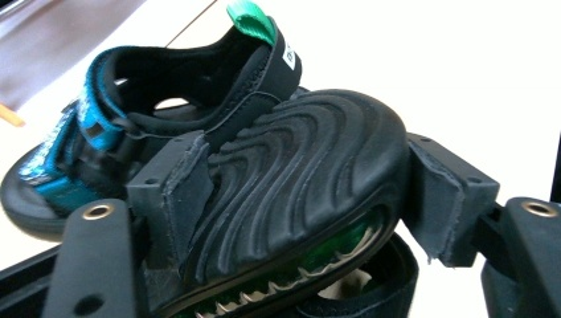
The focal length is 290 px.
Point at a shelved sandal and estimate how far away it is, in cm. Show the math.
Pixel: (256, 243)
Edges: (149, 251), (408, 161)
Apparent size = sqrt((408 - 149)^2 + (251 - 161)^2) = 274 px
Actual size ≈ 7.7 cm
Depth = focal length * actual size / apparent size = 290 * 7.7 / 274 = 8.1 cm
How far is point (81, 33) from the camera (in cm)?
29.2
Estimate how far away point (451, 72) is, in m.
0.20
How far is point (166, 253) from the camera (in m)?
0.07
